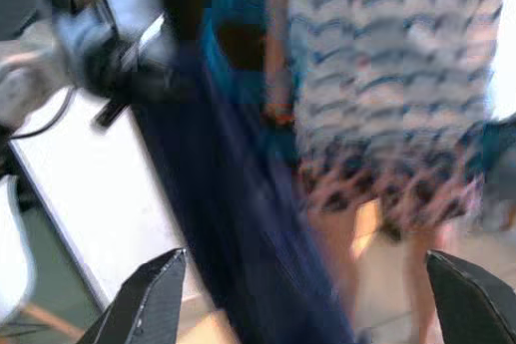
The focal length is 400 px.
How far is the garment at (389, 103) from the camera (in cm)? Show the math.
True span ~ 34.1 cm
Edges: (296, 103), (486, 103)
Span in the image = 486 - 296 = 190 px
Distance from the camera = focal length * true span / span in the image = 400 * 34.1 / 190 = 71.8 cm
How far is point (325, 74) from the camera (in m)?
0.726
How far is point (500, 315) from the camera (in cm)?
7.8
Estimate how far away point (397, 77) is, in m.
0.687
